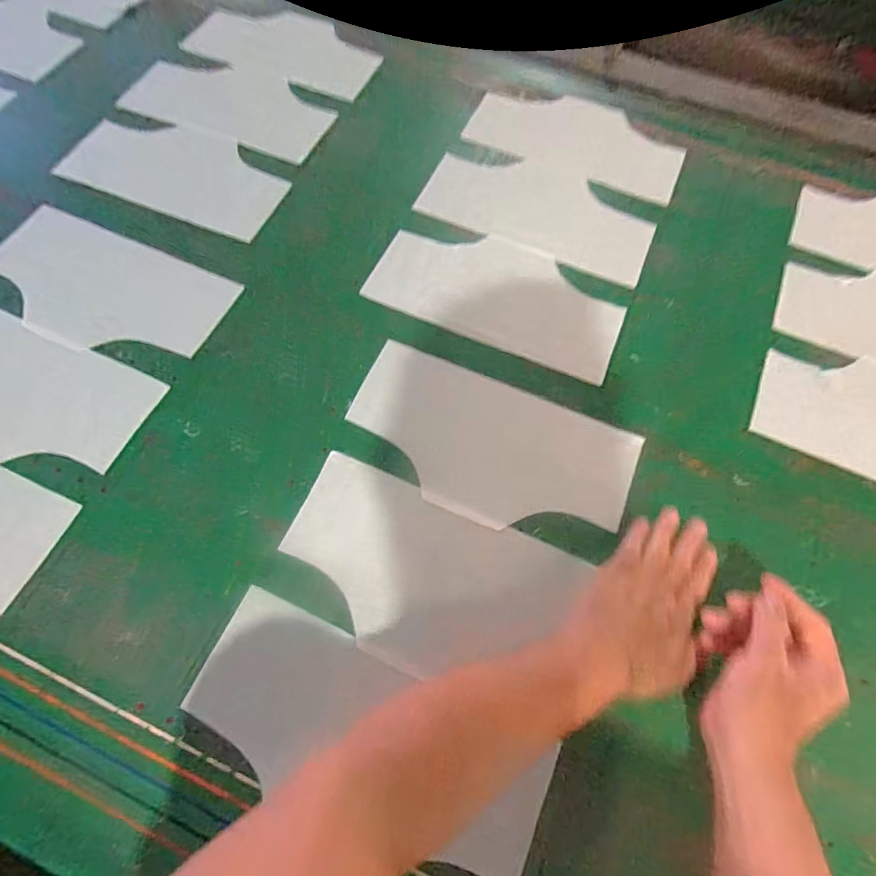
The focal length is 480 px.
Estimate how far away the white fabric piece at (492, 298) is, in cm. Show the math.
Opposite edges: (385, 251), (617, 338)
Physical span ≈ 32.6 cm
Apparent span = √((617 − 385)² + (338 − 251)²) = 248 px
Distance from the camera = focal length × physical span / apparent span = 480 × 32.6 / 248 = 63.1 cm
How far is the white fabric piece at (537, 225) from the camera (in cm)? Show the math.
Opposite edges: (434, 171), (648, 249)
Physical span ≈ 32.9 cm
Apparent span = √((648 − 434)² + (249 − 171)²) = 228 px
Distance from the camera = focal length × physical span / apparent span = 480 × 32.9 / 228 = 69.3 cm
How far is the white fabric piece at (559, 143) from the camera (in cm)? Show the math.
Opposite edges: (479, 103), (680, 171)
Physical span ≈ 33.4 cm
Apparent span = √((680 − 479)² + (171 − 103)²) = 212 px
Distance from the camera = focal length × physical span / apparent span = 480 × 33.4 / 212 = 75.6 cm
